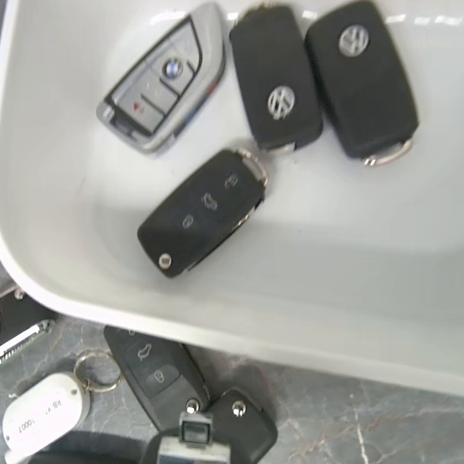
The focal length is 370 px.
Question: In a horizontally flipped copy of this photo, which side would the silver car key located at column 148, row 107 be on compared with the white tag located at column 47, row 411, right or left?
Answer: Left

Question: Exchanging the silver car key located at column 148, row 107 with the white tag located at column 47, row 411, does the silver car key located at column 148, row 107 travel toward the image's left or right side?
Answer: Left

